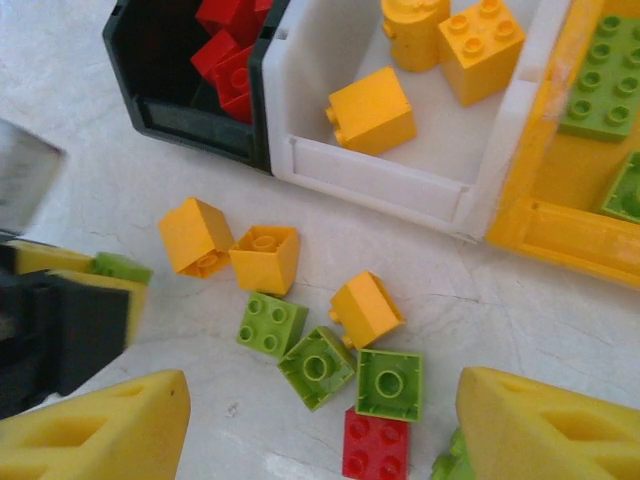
Pulling the orange-yellow bin at (570, 235) to centre it in the picture: is the trailing edge its right or left side?
Right
Would nudging the camera rightward bring the orange-yellow bin at (570, 235) closer to the middle of the view?
Yes
Seen through the front of a slide of this image, which side holds the black bin at (191, 120), right or left?
Left
